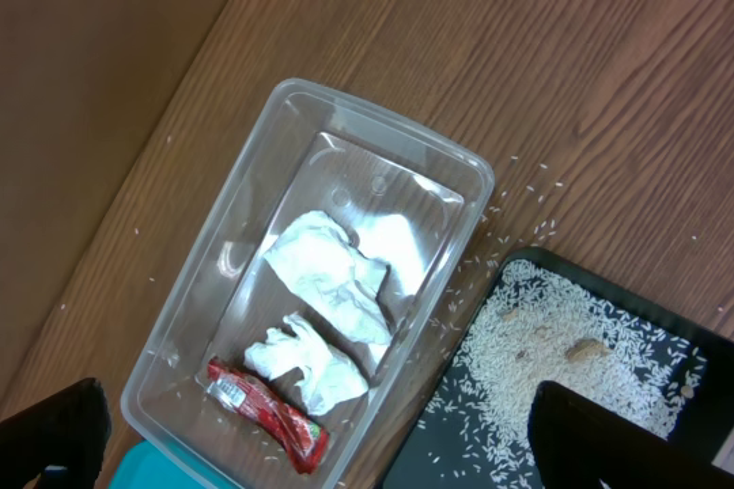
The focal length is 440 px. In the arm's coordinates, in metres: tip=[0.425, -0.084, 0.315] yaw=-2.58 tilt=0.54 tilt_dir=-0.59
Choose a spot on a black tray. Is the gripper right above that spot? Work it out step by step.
Black tray: pixel (711, 412)
Going straight down, the gripper lands at: (401, 302)
Offset right in the picture ≈ 0.230 m
Offset up in the picture ≈ -0.075 m
Picture right, in the arm's axes = (cos(yaw), sin(yaw)) = (cos(-2.58), sin(-2.58)) = (-0.846, -0.533)
Picture up, in the arm's axes = (-sin(yaw), cos(yaw)) = (0.533, -0.846)
Move = offset right * picture right + offset up * picture up = 0.230 * (-0.846, -0.533) + (-0.075) * (0.533, -0.846) = (-0.235, -0.059) m
Goal = tip + move = (0.425, -0.084) + (-0.235, -0.059) = (0.190, -0.143) m
Length of the move = sqrt((-0.235)^2 + (-0.059)^2) = 0.242 m
Lined up (within 0.02 m)? 0.242 >= 0.02, so no
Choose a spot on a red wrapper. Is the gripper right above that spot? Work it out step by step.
Red wrapper: pixel (237, 389)
Going straight down, the gripper lands at: (401, 302)
Offset right in the picture ≈ -0.150 m
Offset up in the picture ≈ -0.083 m
Picture right, in the arm's axes = (cos(yaw), sin(yaw)) = (cos(-2.58), sin(-2.58)) = (-0.846, -0.533)
Picture up, in the arm's axes = (-sin(yaw), cos(yaw)) = (0.533, -0.846)
Move = offset right * picture right + offset up * picture up = -0.150 * (-0.846, -0.533) + (-0.083) * (0.533, -0.846) = (0.083, 0.150) m
Goal = tip + move = (0.425, -0.084) + (0.083, 0.150) = (0.508, 0.066) m
Length of the move = sqrt(0.083^2 + 0.150^2) = 0.171 m
Lined up (within 0.02 m)? 0.171 >= 0.02, so no
